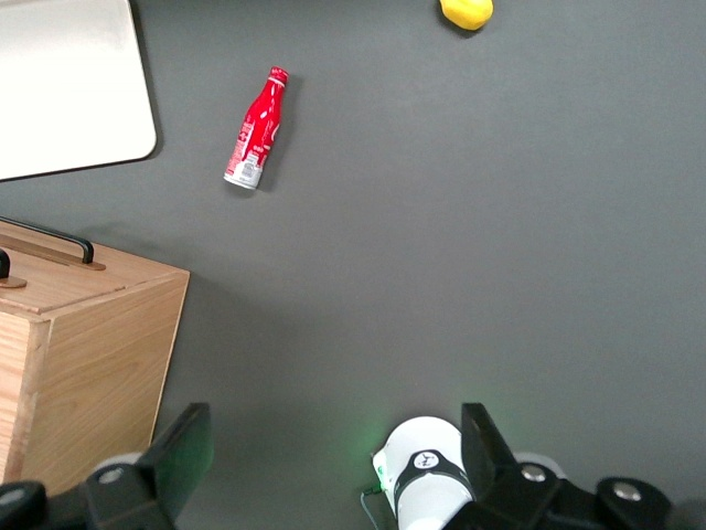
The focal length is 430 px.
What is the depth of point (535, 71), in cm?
66.3
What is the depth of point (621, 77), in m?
0.661
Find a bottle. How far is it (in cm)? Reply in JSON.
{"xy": [260, 124], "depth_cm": 64.5}
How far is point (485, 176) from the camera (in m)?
0.686
